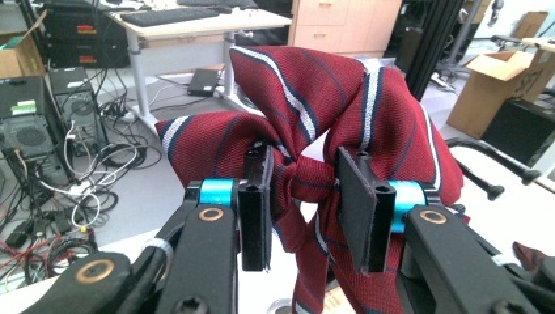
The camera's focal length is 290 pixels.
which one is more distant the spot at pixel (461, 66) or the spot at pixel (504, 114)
the spot at pixel (461, 66)
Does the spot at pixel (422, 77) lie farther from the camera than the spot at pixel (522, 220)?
yes
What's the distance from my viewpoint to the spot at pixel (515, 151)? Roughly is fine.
approximately 6 feet
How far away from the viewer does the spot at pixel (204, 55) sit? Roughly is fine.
approximately 6 feet
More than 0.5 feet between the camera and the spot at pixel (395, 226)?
no
